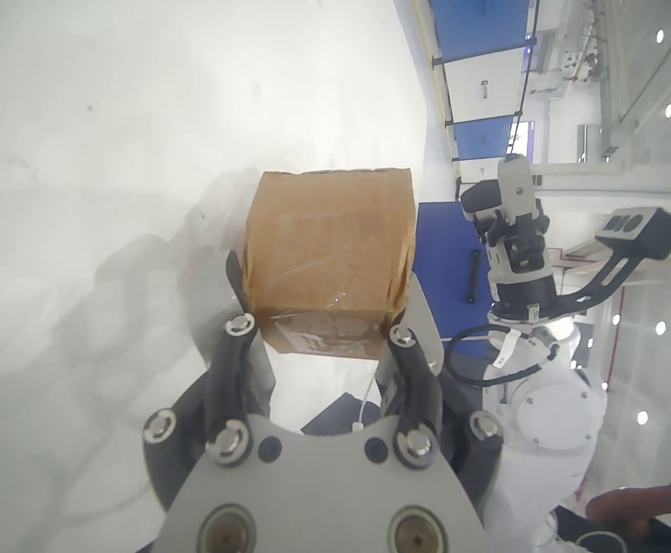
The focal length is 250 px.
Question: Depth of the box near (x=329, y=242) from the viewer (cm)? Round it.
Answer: Around 11 cm.

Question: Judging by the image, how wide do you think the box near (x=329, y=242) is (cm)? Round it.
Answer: Around 7 cm.

